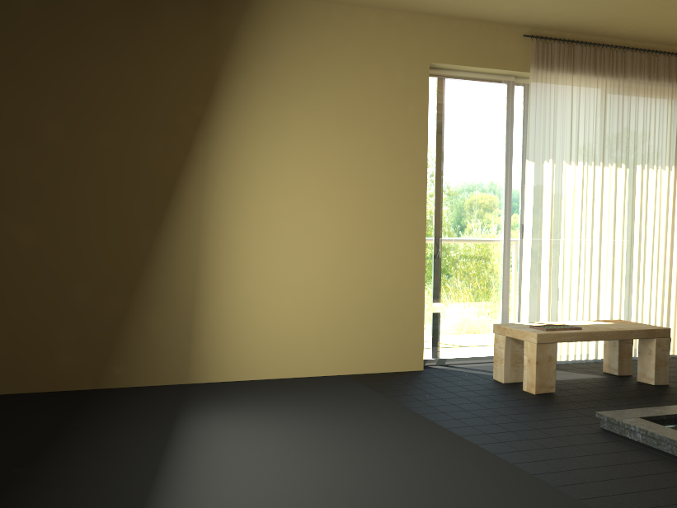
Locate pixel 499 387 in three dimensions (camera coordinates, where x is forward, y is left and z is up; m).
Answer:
(4.99, -1.10, -0.91)

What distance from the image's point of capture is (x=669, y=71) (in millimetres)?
6233

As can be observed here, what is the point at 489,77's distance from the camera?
19.2 feet

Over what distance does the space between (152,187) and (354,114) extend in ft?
5.05

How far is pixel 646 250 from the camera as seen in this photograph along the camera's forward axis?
6199 mm

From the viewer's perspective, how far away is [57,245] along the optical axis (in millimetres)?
4602

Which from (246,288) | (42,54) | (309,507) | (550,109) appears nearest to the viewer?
(309,507)

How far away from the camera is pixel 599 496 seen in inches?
116

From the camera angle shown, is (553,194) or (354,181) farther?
(553,194)

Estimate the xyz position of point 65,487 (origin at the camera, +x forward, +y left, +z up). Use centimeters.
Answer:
(293, 110, -94)

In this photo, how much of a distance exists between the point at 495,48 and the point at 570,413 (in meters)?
2.87

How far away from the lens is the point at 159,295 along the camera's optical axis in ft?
15.9

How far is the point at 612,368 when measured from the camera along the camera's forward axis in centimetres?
550

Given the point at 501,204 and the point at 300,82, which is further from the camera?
the point at 501,204

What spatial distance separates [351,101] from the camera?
17.3 feet

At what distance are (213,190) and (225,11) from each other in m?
1.21

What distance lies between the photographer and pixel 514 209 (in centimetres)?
601

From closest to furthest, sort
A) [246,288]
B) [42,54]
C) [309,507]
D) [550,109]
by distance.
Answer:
[309,507] < [42,54] < [246,288] < [550,109]

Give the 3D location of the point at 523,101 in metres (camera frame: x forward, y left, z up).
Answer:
(5.99, -1.51, 1.25)

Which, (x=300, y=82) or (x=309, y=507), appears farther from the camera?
(x=300, y=82)

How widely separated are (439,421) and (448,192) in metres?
2.23

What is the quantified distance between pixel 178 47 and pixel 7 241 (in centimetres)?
165

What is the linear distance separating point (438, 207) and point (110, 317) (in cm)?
260
